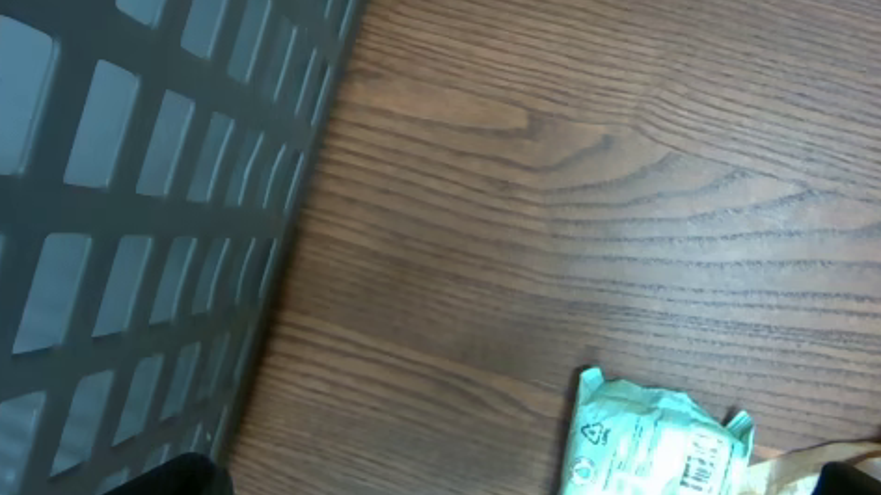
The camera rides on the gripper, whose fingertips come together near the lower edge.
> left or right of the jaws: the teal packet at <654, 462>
Going by the photo, right.
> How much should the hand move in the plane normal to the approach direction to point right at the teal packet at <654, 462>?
Go 6.2 cm to the right and 11.2 cm down.
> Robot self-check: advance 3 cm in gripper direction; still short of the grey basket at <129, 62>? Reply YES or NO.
YES
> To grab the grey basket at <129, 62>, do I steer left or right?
Left, as far as I can tell.
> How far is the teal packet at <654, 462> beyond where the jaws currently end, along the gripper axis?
Close to 12.6 cm.
